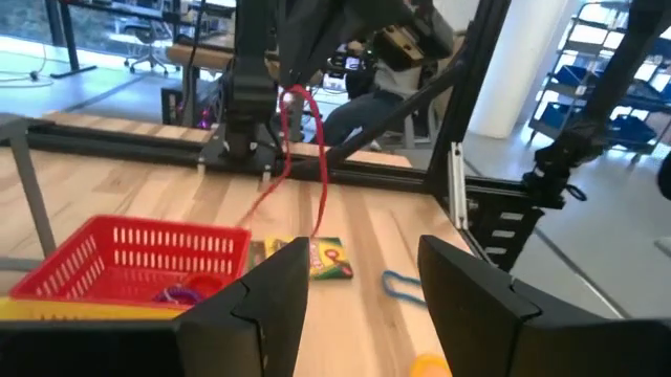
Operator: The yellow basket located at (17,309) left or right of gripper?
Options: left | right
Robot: left
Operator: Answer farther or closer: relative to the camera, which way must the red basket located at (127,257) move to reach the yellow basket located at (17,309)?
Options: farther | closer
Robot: closer
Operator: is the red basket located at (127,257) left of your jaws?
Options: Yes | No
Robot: Yes
